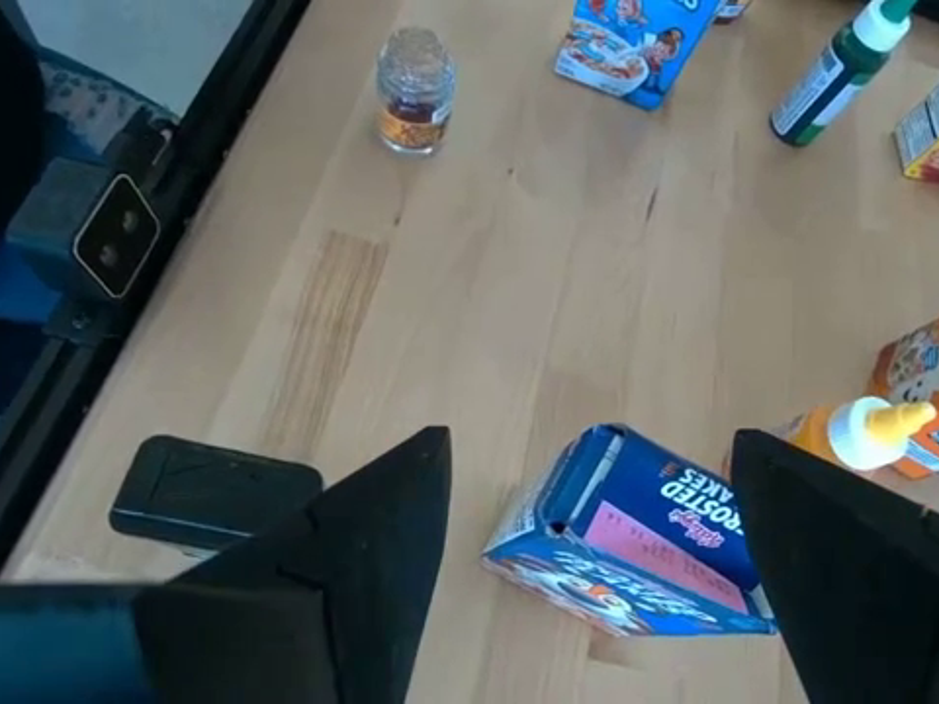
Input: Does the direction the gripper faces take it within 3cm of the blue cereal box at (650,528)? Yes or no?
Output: no
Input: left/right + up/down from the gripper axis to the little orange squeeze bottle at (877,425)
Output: right: 11.9cm, down: 5.8cm
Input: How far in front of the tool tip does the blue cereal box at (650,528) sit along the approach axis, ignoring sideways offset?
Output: roughly 5.9cm
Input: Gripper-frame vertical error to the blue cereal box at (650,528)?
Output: down: 5.9cm
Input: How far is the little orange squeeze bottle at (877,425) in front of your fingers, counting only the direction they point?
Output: roughly 12.2cm
